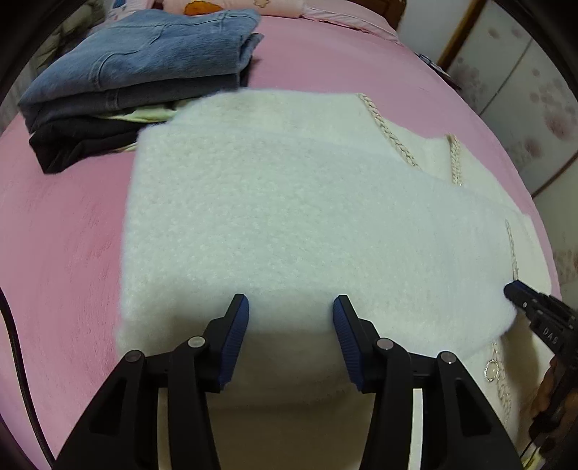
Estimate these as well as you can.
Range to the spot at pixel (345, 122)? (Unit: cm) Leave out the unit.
18.9
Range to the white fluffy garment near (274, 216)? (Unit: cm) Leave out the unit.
13.1
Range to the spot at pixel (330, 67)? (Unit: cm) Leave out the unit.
31.2
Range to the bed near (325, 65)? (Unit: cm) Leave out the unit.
31.3
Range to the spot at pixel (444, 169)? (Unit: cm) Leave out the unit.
20.8
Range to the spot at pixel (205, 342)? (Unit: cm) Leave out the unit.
7.4
